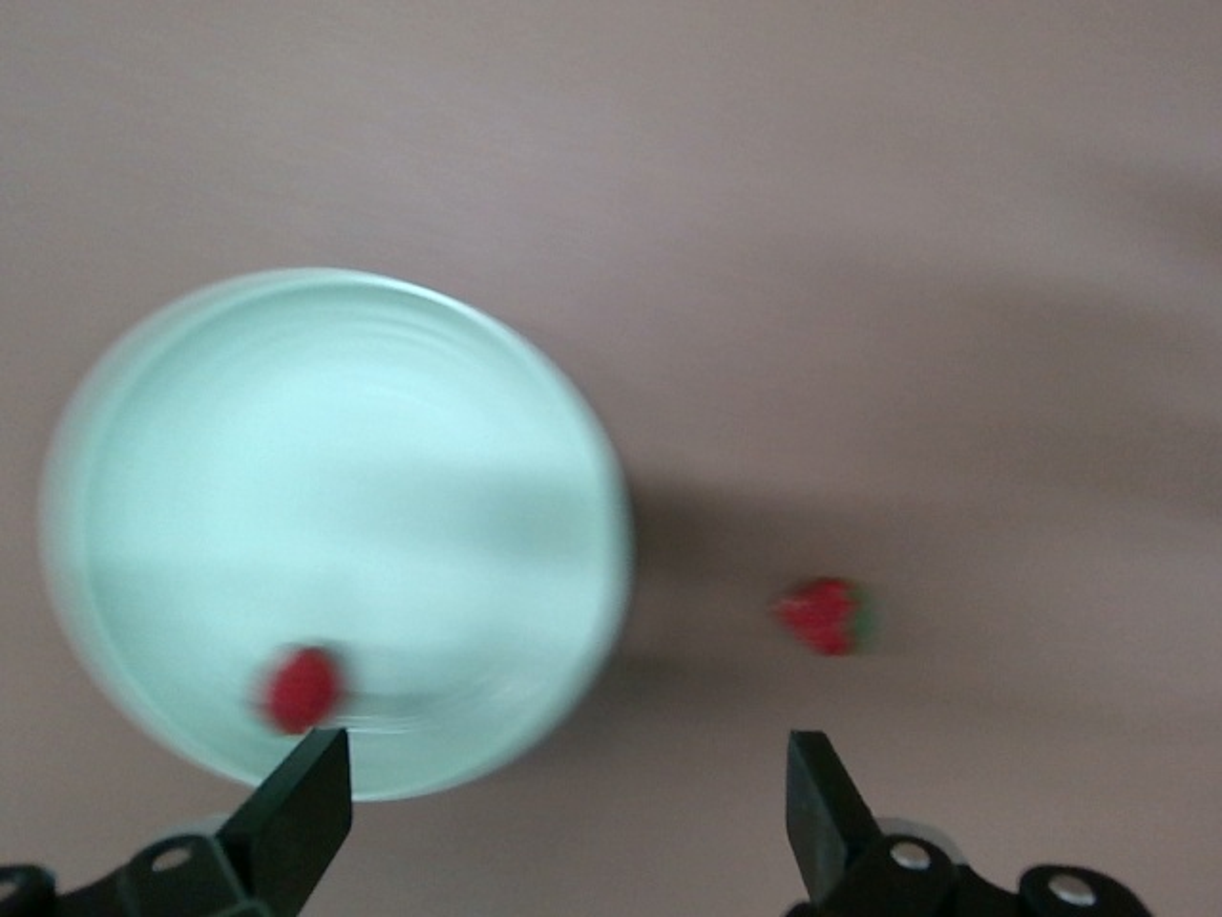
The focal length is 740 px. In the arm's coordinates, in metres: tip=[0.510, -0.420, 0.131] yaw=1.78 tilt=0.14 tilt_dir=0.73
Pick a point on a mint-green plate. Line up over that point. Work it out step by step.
Mint-green plate: at (333, 459)
Spot straight below the gripper: (568, 565)
Gap right in the picture ≈ -0.088 m
Gap up in the picture ≈ 0.042 m
Picture right, in the arm's axes = (cos(yaw), sin(yaw)) = (cos(1.78), sin(1.78)) = (-0.208, 0.978)
Picture up, in the arm's axes = (-sin(yaw), cos(yaw)) = (-0.978, -0.208)
Move = gap right × picture right + gap up × picture up = -0.088 × (-0.208, 0.978) + 0.042 × (-0.978, -0.208) = (-0.023, -0.095) m
Goal = tip + move = (0.510, -0.420) + (-0.023, -0.095) = (0.487, -0.515) m
Length of the move = √((-0.023)² + (-0.095)²) = 0.098 m
Lined up before moving (within 0.02 m)? 0.098 ≥ 0.02, so no
